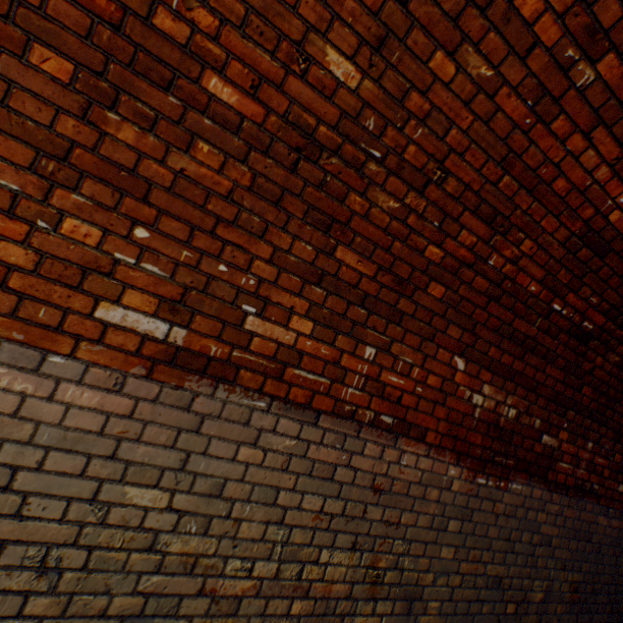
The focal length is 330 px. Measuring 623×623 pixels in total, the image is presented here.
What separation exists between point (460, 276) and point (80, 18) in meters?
2.28

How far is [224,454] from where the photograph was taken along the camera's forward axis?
1.68 meters

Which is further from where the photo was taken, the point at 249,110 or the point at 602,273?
the point at 602,273

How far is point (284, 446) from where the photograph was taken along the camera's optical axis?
1820 mm

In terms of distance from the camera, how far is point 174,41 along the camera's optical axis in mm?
1339

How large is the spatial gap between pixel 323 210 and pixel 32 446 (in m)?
1.68

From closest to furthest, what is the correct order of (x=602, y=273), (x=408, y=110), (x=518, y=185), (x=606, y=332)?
(x=408, y=110) → (x=518, y=185) → (x=602, y=273) → (x=606, y=332)

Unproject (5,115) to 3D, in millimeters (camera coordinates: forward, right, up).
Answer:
(1247, -1169, 749)

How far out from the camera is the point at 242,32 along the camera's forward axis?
137 centimetres

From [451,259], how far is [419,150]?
72 centimetres

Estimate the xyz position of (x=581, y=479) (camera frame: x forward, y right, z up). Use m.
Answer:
(3.14, 2.61, -1.63)

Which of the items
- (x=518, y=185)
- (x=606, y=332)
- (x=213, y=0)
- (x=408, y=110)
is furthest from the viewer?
(x=606, y=332)

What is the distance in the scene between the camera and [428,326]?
219 centimetres

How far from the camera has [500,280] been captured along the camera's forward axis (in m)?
2.28

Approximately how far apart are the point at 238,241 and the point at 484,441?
7.70 ft

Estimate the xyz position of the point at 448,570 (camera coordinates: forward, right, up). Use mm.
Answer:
(2384, 997, -1884)

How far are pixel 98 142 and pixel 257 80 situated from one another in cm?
73

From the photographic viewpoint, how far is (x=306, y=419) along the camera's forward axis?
1876mm

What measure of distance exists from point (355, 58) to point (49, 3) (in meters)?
1.22

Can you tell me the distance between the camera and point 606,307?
2660 mm

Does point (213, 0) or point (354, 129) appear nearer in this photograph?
point (213, 0)

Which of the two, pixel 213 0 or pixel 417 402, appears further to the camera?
pixel 417 402

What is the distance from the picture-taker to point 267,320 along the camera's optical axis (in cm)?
175
